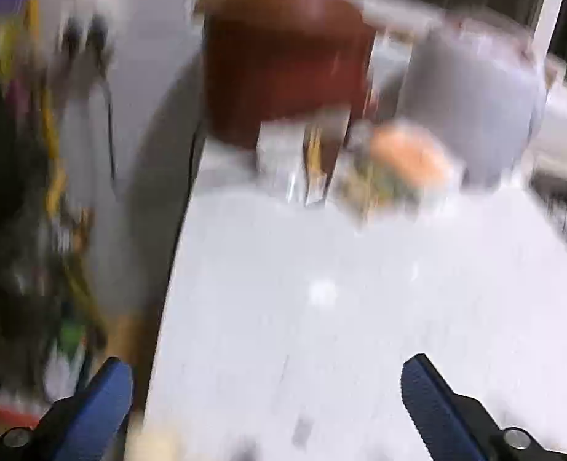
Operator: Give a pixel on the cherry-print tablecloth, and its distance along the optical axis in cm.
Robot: I don't see a cherry-print tablecloth.
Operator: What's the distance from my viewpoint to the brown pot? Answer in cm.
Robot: The depth is 35.7 centimetres.
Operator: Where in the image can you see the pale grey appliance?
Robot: column 475, row 103
